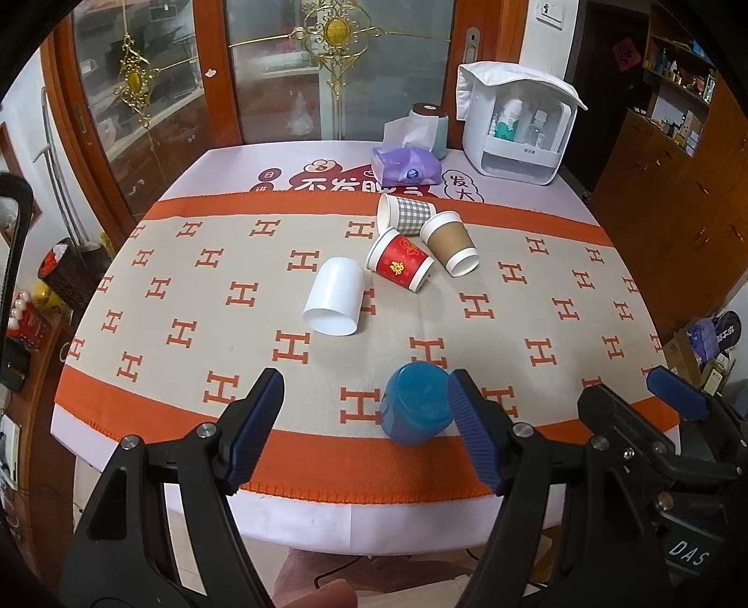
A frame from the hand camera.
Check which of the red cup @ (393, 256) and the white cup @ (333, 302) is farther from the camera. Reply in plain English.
Between the red cup @ (393, 256) and the white cup @ (333, 302), the object deeper in the scene is the red cup.
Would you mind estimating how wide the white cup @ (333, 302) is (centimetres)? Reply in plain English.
The real-world width of the white cup @ (333, 302) is close to 6.7 centimetres.
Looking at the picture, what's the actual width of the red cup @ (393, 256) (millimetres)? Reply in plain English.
The width of the red cup @ (393, 256) is 87 millimetres.
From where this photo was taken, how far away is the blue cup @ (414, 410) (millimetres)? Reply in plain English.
In this image, the depth of the blue cup @ (414, 410) is roughly 231 millimetres.
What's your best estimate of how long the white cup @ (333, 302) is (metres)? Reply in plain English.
Measured along its longest side, the white cup @ (333, 302) is about 0.107 metres.
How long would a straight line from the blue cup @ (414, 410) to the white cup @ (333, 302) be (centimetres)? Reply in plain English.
Taking depth into account, the blue cup @ (414, 410) and the white cup @ (333, 302) are 16.8 centimetres apart.
